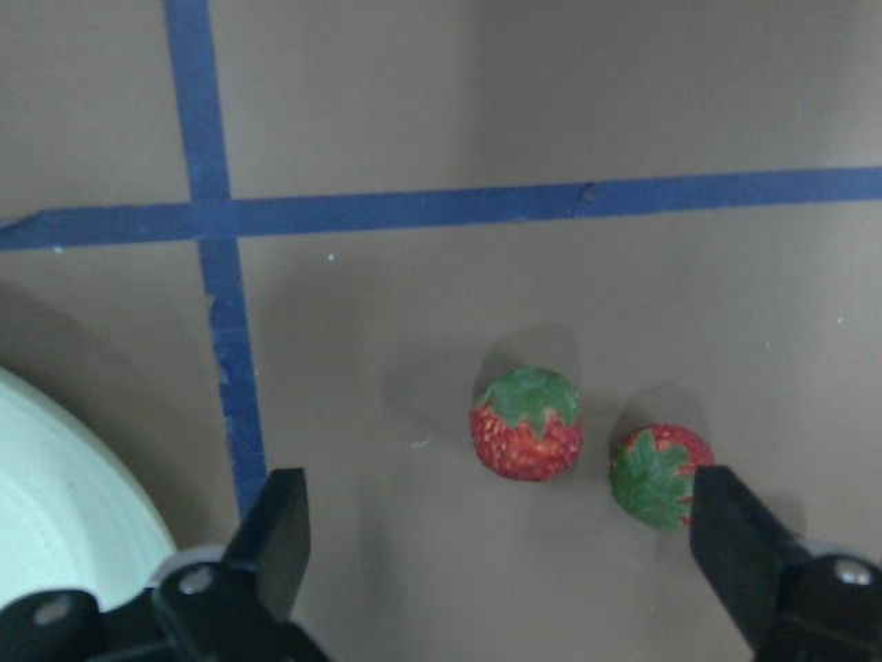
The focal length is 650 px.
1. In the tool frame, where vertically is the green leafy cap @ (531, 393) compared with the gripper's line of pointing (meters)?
0.018 metres up.
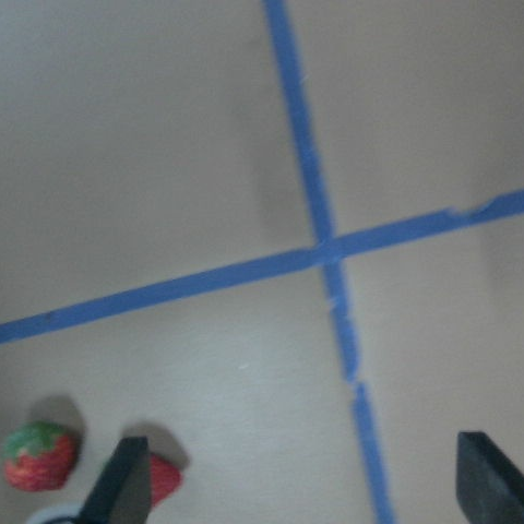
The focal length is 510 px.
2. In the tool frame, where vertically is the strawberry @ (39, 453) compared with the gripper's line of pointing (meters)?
0.040 metres down.
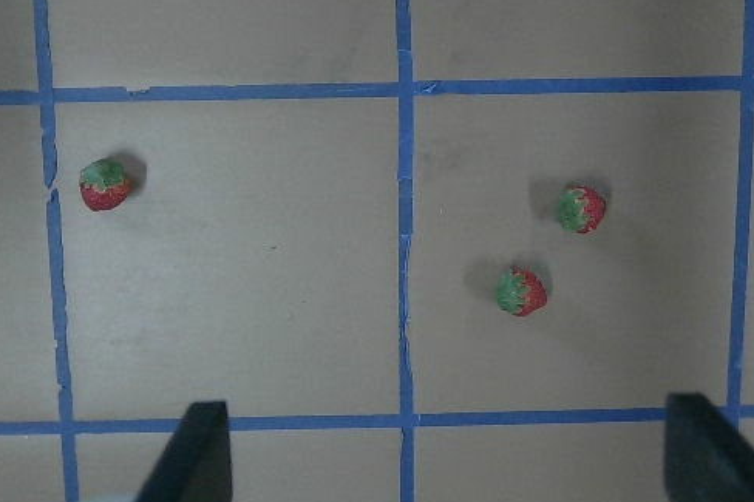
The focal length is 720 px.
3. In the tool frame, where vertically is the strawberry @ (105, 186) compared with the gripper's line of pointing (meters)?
0.007 metres up.
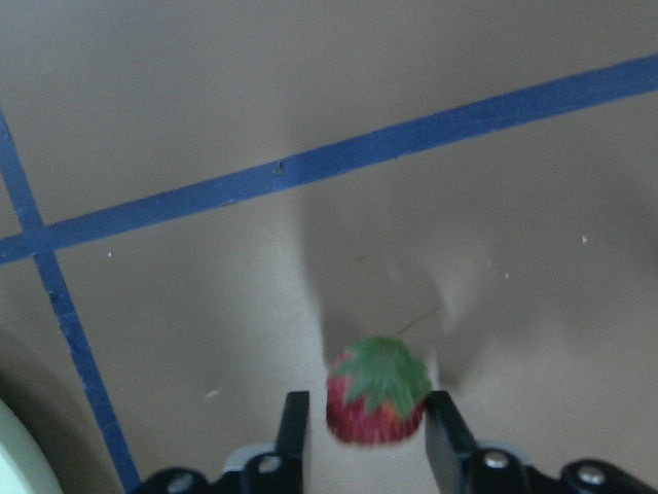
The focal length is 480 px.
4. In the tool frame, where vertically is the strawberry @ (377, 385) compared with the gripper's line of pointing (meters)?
0.021 metres up.
